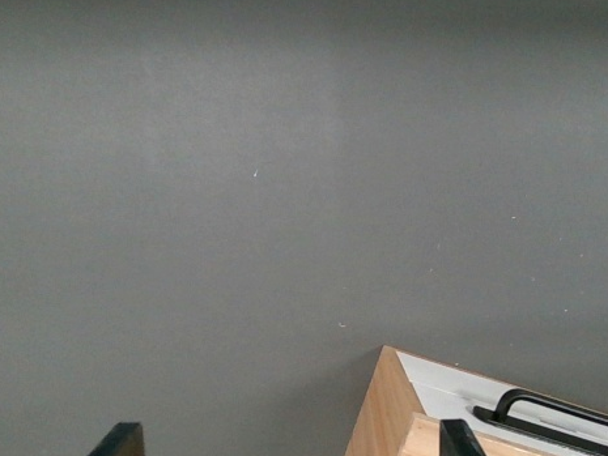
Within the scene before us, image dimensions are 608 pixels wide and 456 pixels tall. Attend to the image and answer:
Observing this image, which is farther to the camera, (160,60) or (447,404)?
(160,60)

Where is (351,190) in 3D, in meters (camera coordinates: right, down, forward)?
(0.055, -0.043, 0.591)

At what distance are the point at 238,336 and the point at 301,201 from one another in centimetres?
17.7

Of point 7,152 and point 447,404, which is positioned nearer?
point 447,404

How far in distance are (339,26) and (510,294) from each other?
1.209 ft

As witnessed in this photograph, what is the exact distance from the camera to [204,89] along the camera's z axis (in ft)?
1.94

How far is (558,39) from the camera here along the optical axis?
0.57 meters

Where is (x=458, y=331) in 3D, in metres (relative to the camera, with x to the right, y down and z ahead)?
(0.186, 0.124, 0.595)

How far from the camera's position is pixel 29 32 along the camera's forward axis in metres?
0.59

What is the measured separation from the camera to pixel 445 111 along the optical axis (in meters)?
0.58

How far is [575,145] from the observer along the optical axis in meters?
0.58

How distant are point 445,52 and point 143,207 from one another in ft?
1.27

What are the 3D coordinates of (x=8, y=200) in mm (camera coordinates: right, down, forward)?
(-344, -31, 605)

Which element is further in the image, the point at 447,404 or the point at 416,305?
the point at 416,305

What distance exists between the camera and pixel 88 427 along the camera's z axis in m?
0.62

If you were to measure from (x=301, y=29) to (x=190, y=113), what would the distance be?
157 millimetres

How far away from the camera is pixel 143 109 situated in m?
0.59

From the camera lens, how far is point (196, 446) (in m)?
0.61

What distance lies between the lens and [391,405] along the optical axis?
1.555ft

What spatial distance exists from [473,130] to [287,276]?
0.902ft

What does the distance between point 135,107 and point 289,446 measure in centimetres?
44.2
